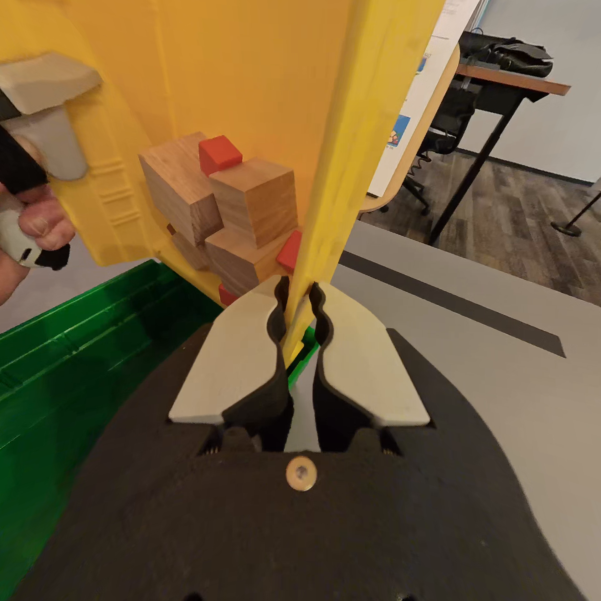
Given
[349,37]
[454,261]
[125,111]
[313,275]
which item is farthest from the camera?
[454,261]

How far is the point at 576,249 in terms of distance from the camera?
2.15m

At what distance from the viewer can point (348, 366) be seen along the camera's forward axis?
0.08 meters

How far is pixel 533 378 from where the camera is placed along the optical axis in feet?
1.20

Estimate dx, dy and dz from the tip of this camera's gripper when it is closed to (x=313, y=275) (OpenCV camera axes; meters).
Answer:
(0.006, -0.002, -0.020)

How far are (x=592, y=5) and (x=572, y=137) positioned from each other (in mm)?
1199

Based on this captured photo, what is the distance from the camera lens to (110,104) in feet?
0.59

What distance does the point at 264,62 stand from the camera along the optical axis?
0.471 ft

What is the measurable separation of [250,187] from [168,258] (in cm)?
14.1

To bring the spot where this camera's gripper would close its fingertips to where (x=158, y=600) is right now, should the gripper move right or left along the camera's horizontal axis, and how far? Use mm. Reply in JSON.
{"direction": "left", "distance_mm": 21}

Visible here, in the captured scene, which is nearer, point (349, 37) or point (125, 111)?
point (349, 37)

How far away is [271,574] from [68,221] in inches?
10.30

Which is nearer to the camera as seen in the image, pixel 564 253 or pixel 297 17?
pixel 297 17

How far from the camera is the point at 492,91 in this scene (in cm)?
115.4

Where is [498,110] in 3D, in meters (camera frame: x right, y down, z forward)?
(0.922, -0.885, 1.176)

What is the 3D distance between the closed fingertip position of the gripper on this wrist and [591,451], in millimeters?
434

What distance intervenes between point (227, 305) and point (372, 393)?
15.8cm

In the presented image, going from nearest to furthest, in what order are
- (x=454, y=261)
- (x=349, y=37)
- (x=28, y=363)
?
(x=349, y=37) → (x=28, y=363) → (x=454, y=261)

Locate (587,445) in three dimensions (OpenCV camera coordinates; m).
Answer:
(0.352, 0.179, 0.310)

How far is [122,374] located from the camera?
11.63 inches

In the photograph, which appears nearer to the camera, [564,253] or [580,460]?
[580,460]

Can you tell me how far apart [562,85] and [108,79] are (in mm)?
1605

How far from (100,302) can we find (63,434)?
134 mm

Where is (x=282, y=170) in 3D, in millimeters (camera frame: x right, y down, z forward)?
(-11, -78, 152)

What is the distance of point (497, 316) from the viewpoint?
1.458 ft

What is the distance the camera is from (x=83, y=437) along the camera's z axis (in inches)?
9.84

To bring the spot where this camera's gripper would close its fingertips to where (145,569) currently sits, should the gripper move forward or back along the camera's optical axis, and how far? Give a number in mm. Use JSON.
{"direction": "back", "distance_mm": 105}
